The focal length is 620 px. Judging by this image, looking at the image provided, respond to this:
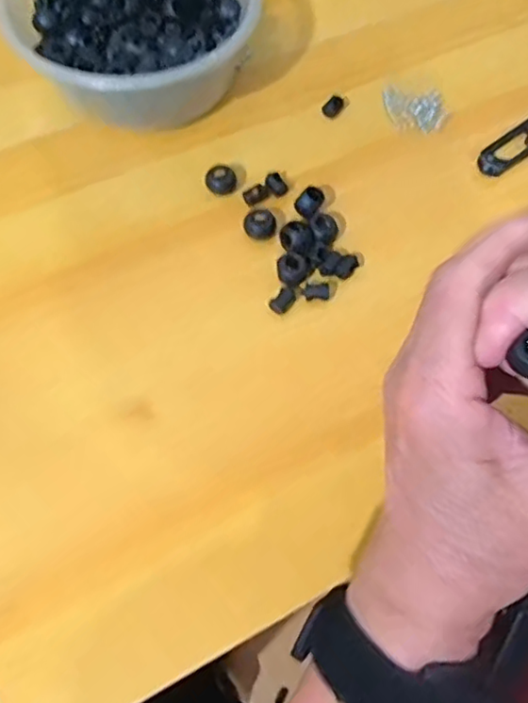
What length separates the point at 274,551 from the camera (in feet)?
0.886

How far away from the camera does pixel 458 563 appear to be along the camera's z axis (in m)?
0.179

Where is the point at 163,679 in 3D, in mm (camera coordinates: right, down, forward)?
(-40, 131, 259)

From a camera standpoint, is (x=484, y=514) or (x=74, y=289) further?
(x=74, y=289)

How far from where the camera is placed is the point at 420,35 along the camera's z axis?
0.397 m

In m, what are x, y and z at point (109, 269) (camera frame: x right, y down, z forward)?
(-0.079, -0.043, 0.323)

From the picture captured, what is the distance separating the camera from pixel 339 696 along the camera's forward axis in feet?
0.644

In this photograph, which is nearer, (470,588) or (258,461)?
(470,588)

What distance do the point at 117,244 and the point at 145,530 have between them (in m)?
0.146

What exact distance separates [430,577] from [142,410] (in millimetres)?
156

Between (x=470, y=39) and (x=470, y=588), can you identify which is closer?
(x=470, y=588)

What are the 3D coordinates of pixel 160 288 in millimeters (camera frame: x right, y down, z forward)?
(-52, -32, 318)

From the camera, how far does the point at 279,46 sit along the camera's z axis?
0.388 m

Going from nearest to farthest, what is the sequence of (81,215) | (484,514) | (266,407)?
(484,514) → (266,407) → (81,215)

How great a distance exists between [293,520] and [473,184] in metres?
0.216

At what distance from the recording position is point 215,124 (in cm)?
36.3

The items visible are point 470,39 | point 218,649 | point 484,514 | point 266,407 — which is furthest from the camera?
point 470,39

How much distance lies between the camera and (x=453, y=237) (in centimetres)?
33.7

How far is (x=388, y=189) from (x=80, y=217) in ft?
0.565

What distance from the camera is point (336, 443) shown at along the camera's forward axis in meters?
0.283

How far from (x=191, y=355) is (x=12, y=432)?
86 mm

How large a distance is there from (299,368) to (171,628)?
0.407 ft

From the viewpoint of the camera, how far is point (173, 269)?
0.322 m
